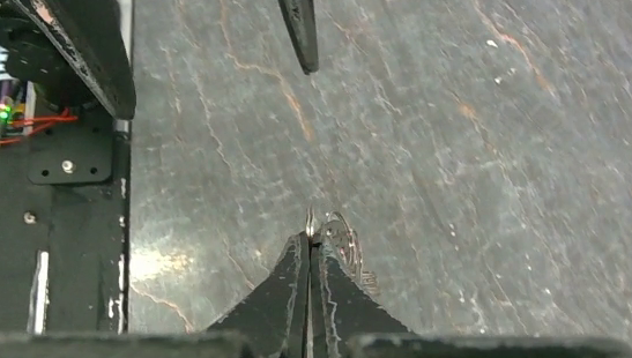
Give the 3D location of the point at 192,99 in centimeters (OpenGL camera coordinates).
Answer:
(-11.9, 7.6, -48.2)

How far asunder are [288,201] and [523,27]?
0.34m

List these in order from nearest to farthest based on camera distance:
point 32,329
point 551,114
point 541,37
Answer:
point 32,329 < point 551,114 < point 541,37

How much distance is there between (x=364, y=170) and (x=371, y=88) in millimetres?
91

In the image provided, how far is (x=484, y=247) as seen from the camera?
46.2cm

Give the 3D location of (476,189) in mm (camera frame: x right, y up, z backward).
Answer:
(156, -11, -483)

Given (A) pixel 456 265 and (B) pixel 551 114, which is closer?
(A) pixel 456 265

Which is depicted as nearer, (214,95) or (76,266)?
(76,266)

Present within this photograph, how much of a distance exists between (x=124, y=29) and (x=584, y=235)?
497 millimetres

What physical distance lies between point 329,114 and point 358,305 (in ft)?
1.34

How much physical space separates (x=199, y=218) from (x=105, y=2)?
287mm

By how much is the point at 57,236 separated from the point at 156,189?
0.09 m

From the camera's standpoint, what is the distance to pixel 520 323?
1.444ft

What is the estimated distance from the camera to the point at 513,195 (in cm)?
48.6

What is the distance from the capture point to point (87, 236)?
419mm

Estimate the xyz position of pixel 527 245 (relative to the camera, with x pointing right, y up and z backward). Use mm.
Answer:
(200, -63, -468)

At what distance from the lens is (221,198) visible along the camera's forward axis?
0.45 meters

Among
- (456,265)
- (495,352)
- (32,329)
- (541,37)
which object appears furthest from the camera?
(541,37)

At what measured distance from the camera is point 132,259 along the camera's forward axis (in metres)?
0.42

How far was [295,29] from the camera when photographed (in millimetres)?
150

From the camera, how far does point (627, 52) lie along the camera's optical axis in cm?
57.1

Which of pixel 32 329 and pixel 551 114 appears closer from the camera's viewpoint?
pixel 32 329

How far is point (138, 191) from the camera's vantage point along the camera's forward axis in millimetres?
442
